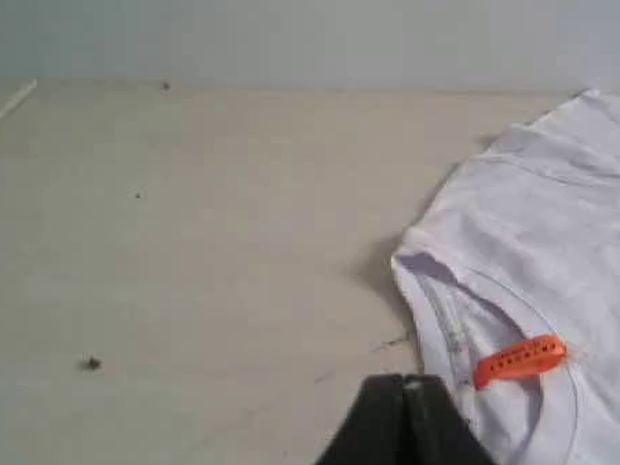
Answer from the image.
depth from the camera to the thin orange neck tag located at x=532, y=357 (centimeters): 35.5
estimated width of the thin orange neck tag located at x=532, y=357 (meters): 0.017
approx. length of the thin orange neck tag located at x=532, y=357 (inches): 1.9
